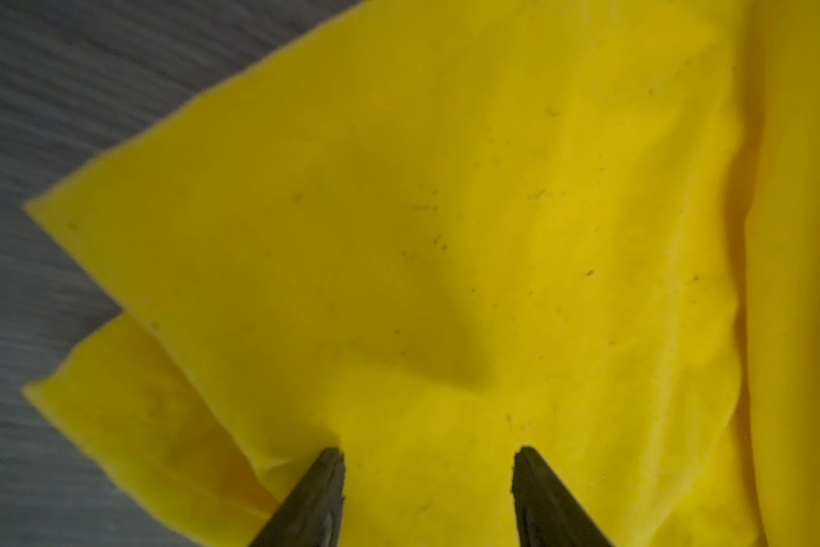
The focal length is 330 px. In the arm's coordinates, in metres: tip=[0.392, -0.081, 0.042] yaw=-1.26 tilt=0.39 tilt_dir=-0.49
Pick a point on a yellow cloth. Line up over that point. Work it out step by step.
Yellow cloth: at (421, 258)
Spot straight below the gripper: (409, 439)
Error right in the picture ≈ 0.005 m
Error up in the picture ≈ 0.055 m
Picture right, in the arm's axes = (cos(yaw), sin(yaw)) = (cos(-1.26), sin(-1.26)) = (0.306, -0.952)
Picture up, in the arm's axes = (-sin(yaw), cos(yaw)) = (0.952, 0.306)
Move = error right × picture right + error up × picture up = 0.005 × (0.306, -0.952) + 0.055 × (0.952, 0.306) = (0.054, 0.012) m
Target = tip + move = (0.392, -0.081) + (0.054, 0.012) = (0.446, -0.069) m
Length of the move = √(0.054² + 0.012²) = 0.055 m
Already lined up (within 0.02 m)? 0.055 ≥ 0.02, so no
